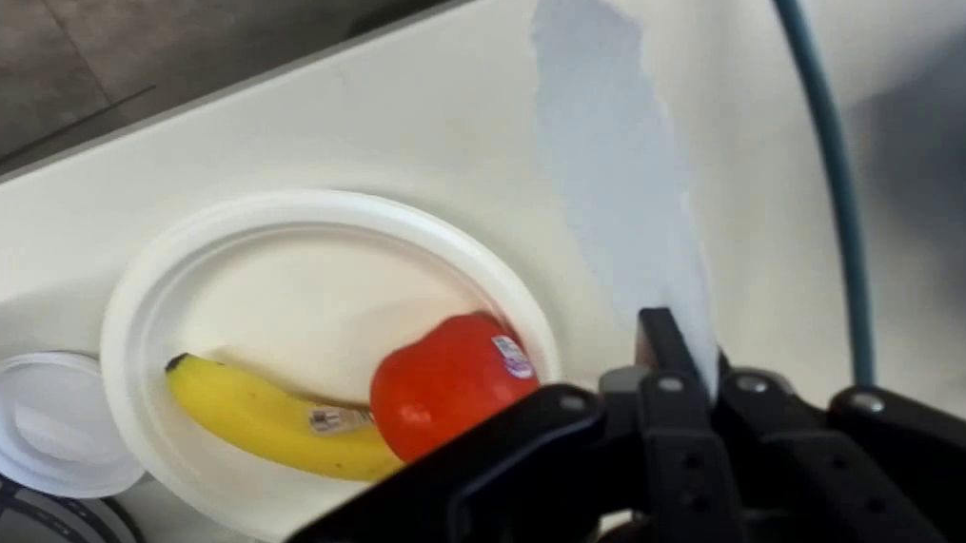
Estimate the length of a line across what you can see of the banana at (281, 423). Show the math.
True span ≈ 3.6 cm
Endpoints: (269, 460), (292, 390)
Apparent span = √((292 − 269)² + (460 − 390)²) = 74 px
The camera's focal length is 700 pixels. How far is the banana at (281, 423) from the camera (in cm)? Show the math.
Depth = focal length × true span / apparent span = 700 × 3.6 / 74 = 34.1 cm
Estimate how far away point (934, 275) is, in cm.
35.9
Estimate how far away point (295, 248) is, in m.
0.33
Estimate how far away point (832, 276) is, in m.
0.36
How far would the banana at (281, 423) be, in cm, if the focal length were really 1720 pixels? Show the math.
Depth = focal length × true span / apparent span = 1720 × 3.6 / 74 = 83.7 cm
